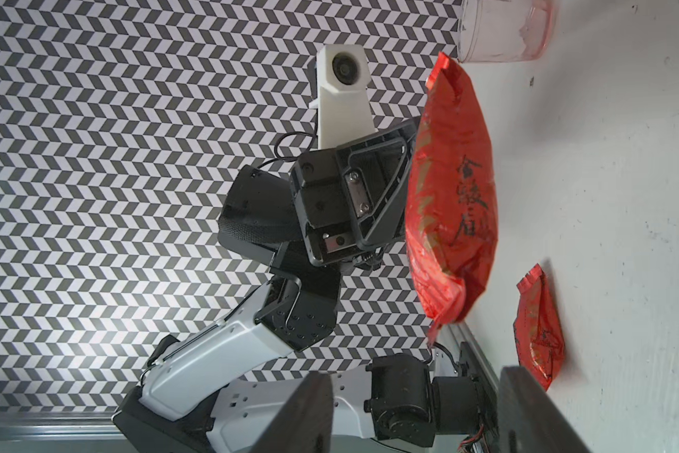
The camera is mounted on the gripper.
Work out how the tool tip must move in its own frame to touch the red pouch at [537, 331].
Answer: 11.3 centimetres right, 12.6 centimetres down, 12.8 centimetres forward.
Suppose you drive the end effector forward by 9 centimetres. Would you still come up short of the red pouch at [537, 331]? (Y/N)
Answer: Y.
